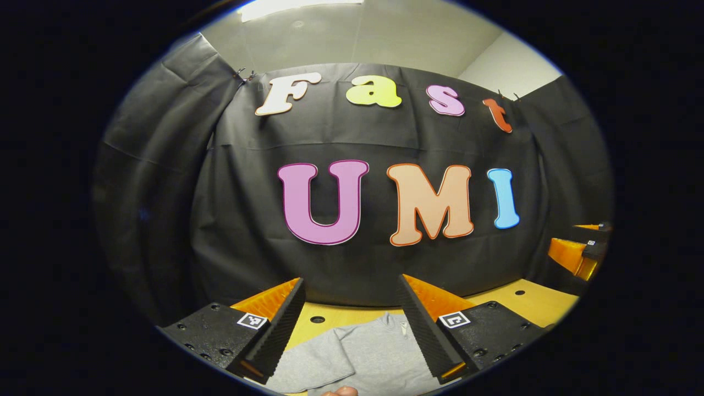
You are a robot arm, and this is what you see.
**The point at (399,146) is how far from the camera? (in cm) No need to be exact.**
58

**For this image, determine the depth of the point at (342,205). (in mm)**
555

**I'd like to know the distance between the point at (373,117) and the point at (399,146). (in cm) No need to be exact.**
16

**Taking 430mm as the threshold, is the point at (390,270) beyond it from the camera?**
yes

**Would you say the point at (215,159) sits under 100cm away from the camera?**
yes

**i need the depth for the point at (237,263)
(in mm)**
532

